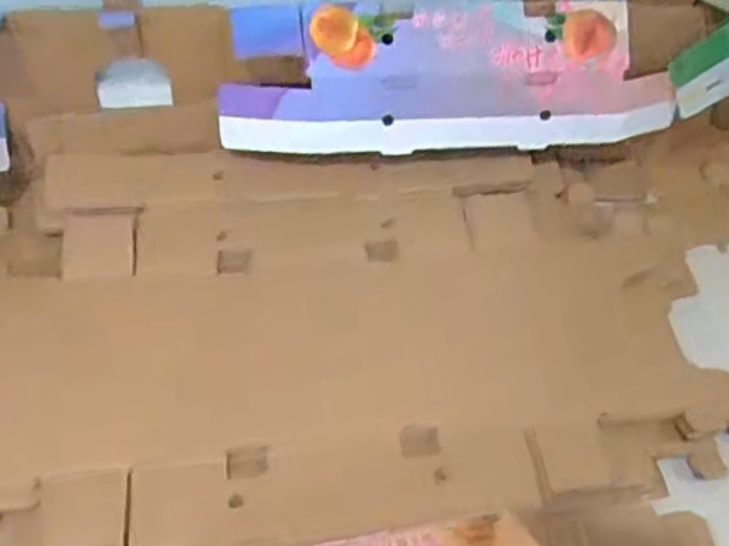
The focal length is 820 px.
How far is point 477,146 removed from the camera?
1041 mm

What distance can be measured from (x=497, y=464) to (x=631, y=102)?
489 millimetres

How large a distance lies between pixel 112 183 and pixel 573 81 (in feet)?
1.939

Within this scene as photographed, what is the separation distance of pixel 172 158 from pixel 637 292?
60.7 cm

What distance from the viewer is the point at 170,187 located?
41.09 inches

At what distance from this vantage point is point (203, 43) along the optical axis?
0.954 m

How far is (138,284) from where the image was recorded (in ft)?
3.182

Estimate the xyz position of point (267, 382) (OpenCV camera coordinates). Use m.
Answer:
(-0.108, 0.122, 0.918)

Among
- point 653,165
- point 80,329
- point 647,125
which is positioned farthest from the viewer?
point 653,165

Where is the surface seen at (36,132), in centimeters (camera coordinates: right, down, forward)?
(-39.1, -16.7, 99.7)

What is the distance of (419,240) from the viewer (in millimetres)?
1009

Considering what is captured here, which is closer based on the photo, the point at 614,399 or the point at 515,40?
the point at 614,399

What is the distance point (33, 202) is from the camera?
1.033 meters

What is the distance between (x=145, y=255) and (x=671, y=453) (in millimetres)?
637

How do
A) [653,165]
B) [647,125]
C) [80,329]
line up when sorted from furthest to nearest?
[653,165] → [647,125] → [80,329]

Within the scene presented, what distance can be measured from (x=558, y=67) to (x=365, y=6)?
0.248 metres

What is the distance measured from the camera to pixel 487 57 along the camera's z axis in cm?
99.2

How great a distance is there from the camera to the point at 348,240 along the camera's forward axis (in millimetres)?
1007

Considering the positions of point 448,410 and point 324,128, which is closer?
point 448,410

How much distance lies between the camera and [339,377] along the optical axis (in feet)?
2.974

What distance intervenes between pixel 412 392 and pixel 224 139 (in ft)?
1.269

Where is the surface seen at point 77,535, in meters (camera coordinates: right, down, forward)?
(-0.270, 0.247, 0.773)

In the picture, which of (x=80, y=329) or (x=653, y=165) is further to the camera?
(x=653, y=165)
